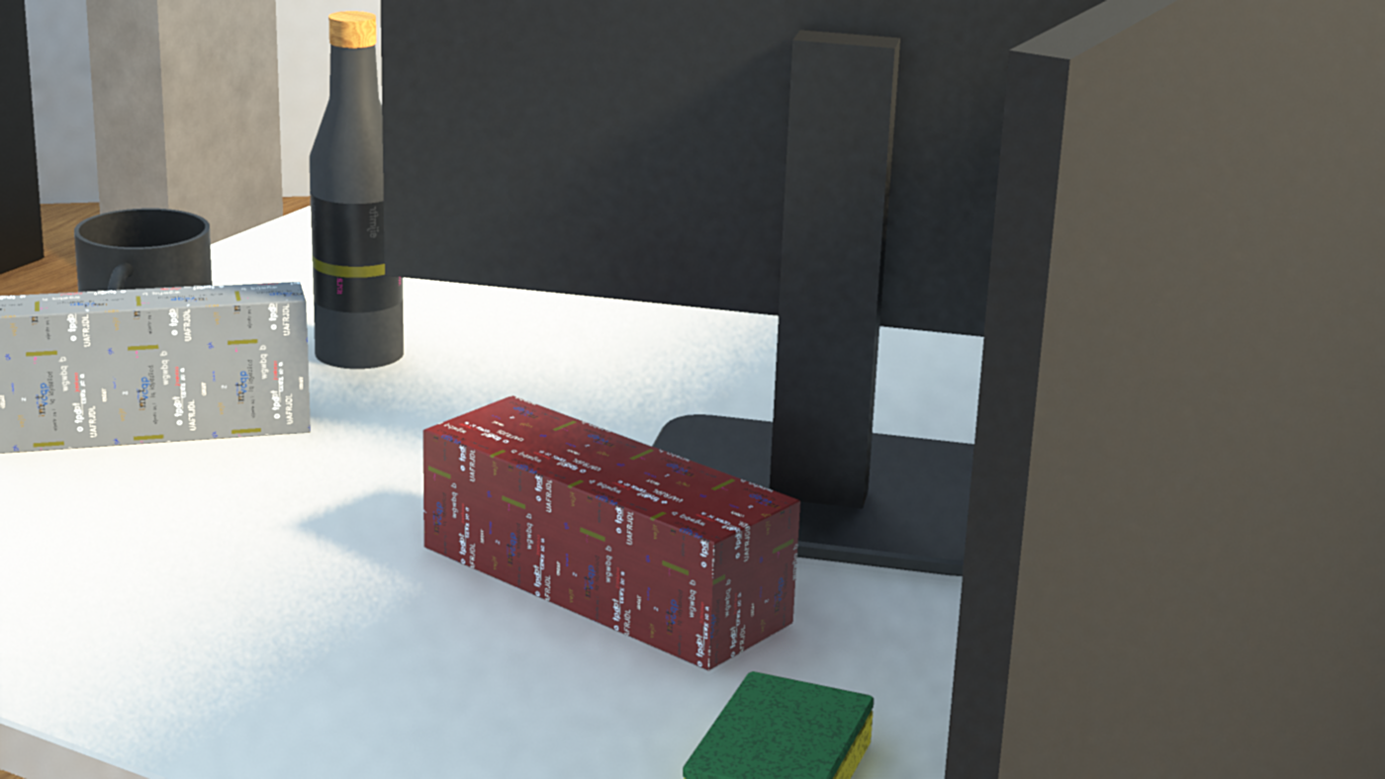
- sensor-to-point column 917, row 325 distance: 1.3m.
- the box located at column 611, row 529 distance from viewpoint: 1.1m.
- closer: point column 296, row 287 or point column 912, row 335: Point column 296, row 287.
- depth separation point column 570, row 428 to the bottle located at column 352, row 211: 0.2m.
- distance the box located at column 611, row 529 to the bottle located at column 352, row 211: 0.4m.
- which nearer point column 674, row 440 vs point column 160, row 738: Point column 160, row 738.
